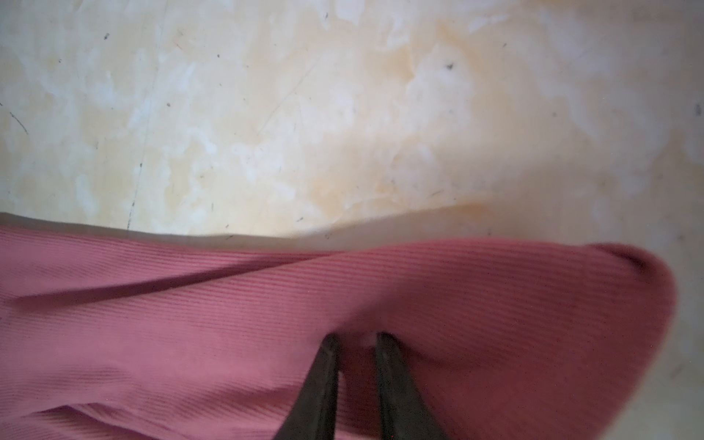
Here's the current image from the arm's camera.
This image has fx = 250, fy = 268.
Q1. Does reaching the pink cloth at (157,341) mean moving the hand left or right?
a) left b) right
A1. a) left

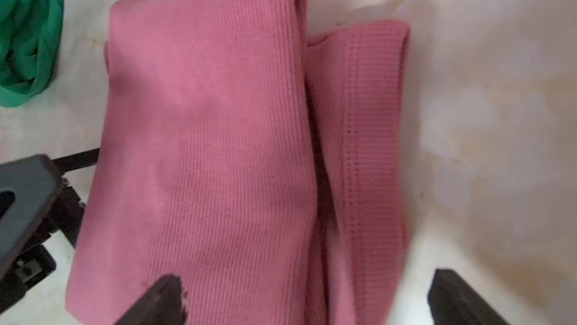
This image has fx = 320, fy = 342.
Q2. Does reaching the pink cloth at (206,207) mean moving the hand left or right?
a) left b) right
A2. a) left

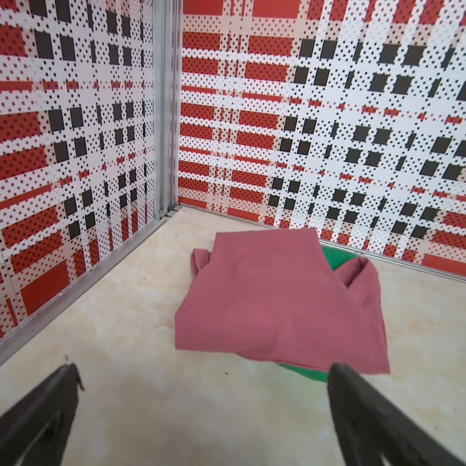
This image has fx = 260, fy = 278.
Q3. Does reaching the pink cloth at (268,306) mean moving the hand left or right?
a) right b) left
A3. a) right

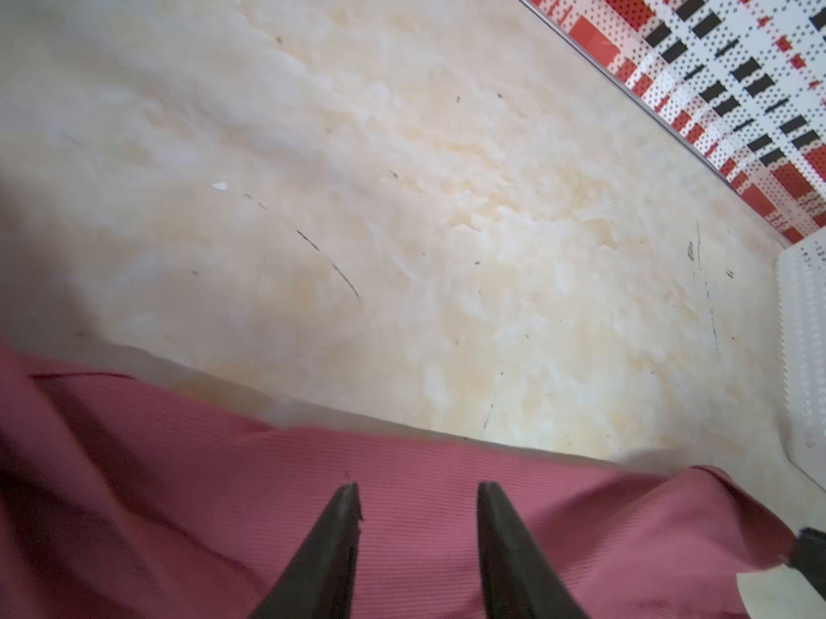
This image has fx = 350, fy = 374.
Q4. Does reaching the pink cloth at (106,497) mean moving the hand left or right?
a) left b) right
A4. a) left

